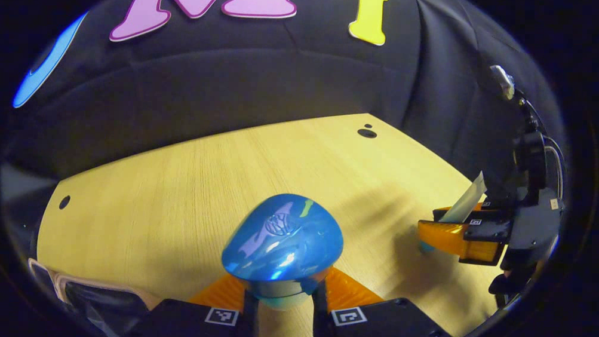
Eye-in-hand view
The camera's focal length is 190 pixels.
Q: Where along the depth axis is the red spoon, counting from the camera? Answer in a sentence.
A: I can't see the red spoon here.
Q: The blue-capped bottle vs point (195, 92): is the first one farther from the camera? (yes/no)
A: No
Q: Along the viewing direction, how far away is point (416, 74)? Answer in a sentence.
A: I'd say 59.8 centimeters.
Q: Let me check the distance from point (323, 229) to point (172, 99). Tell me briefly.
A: About 39.3 centimeters.
